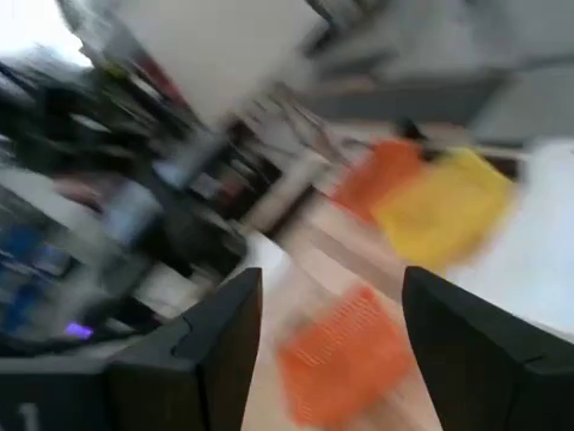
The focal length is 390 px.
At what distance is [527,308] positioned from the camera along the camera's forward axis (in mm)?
384

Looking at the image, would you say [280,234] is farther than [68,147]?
Yes

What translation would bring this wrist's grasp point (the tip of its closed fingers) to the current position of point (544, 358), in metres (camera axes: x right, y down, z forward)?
(0.027, 0.002, -0.050)

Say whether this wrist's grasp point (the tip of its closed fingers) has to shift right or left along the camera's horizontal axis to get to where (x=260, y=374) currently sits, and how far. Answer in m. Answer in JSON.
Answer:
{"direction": "left", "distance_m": 0.054}

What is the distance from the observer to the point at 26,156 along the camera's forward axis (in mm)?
483

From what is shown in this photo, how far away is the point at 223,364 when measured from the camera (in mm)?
68

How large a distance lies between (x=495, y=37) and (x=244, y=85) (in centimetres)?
185.0

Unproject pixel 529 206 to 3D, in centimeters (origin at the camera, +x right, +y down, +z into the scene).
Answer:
(29.7, -1.1, 46.9)

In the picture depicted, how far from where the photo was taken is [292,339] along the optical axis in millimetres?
515

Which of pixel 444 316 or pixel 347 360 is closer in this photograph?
pixel 444 316

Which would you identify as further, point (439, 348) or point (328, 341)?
point (328, 341)

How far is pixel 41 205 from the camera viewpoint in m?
2.751

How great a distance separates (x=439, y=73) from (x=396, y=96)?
272mm

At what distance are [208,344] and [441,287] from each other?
0.055 meters

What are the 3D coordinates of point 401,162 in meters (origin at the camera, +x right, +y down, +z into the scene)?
(0.190, -0.088, 0.646)

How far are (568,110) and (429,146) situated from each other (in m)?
1.151

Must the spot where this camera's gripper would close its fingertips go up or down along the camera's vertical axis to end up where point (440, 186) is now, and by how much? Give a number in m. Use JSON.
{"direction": "up", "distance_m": 0.062}

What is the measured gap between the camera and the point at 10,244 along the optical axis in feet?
8.851

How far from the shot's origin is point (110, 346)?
75.8cm

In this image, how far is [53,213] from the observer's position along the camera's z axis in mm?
2778

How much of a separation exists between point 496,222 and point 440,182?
11.4cm

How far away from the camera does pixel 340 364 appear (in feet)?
1.628

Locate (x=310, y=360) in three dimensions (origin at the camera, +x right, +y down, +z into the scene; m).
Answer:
(0.031, 0.193, 0.518)

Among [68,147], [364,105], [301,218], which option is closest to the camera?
[68,147]

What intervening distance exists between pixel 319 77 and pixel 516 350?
328.3 centimetres

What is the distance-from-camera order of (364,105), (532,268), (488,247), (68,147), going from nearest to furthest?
1. (532,268)
2. (488,247)
3. (68,147)
4. (364,105)

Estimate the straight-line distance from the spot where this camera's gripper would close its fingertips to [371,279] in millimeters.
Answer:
483
